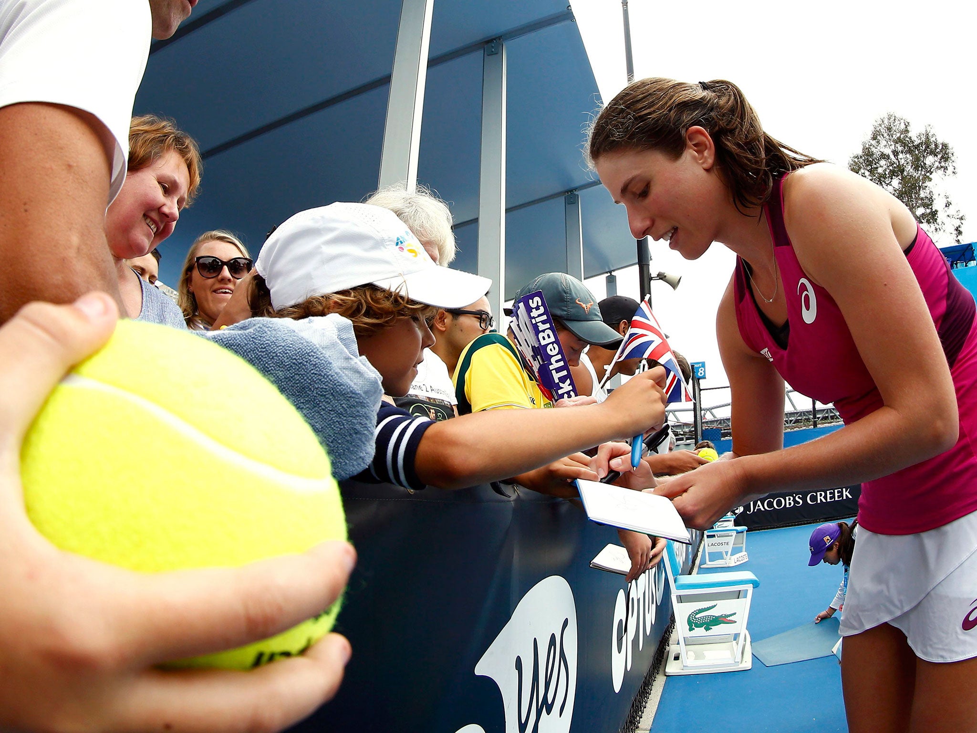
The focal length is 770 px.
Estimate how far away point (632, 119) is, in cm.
130.4
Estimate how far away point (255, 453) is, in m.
0.504
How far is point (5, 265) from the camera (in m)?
0.590
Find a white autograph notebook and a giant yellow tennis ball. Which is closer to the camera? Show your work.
White autograph notebook: at (632, 510), depth: about 106.2 cm
Giant yellow tennis ball: at (179, 467), depth: about 47.7 cm
Comparison: 47.7 < 106.2
Closer: giant yellow tennis ball
